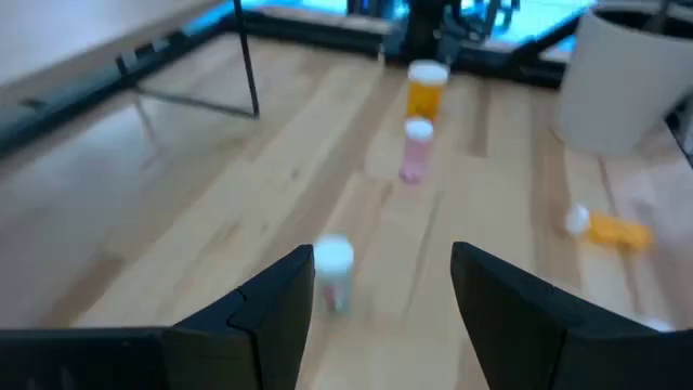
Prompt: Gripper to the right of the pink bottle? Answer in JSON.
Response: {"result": false}

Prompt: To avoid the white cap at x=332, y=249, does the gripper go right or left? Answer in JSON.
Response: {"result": "right"}

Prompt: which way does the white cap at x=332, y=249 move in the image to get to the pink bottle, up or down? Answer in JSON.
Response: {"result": "up"}

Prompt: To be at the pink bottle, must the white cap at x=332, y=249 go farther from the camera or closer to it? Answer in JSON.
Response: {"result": "farther"}

